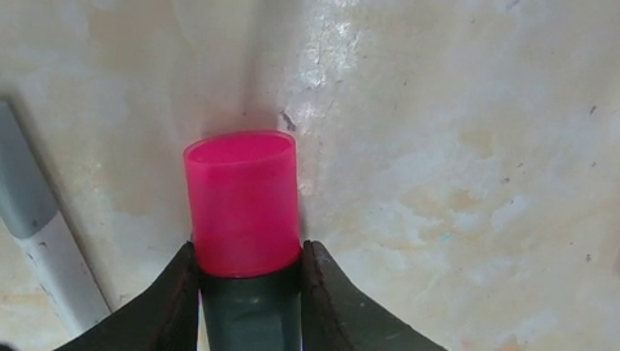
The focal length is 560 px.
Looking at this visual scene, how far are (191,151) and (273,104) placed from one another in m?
0.023

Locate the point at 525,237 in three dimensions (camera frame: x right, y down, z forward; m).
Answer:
(0.064, 0.019, 0.174)

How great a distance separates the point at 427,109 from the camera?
0.473 feet

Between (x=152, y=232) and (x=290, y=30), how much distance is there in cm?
6.3

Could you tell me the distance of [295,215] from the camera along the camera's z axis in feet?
0.449

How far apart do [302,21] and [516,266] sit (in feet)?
0.349

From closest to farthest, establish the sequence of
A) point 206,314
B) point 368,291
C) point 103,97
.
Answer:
point 103,97 → point 206,314 → point 368,291

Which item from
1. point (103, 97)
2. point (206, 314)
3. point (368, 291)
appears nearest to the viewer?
point (103, 97)

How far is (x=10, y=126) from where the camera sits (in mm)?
116

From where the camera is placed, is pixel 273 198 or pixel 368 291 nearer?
pixel 273 198

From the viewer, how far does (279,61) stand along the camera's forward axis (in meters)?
0.129

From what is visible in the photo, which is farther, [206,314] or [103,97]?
[206,314]

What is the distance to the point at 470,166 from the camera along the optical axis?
0.156m

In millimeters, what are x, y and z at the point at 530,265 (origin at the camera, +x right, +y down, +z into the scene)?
(69, 28, 181)

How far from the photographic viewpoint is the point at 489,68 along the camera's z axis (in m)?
0.143

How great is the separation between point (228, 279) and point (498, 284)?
9.3cm

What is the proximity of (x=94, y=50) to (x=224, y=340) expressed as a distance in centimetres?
8.0

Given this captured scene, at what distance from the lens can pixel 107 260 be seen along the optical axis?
14.4 cm

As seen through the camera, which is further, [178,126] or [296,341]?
[296,341]

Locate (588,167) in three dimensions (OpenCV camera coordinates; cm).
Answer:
(7.9, -0.2, 16.6)

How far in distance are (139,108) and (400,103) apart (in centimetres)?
6.4

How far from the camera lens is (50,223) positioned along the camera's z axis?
0.127 meters

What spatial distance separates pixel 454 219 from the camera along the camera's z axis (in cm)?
16.5
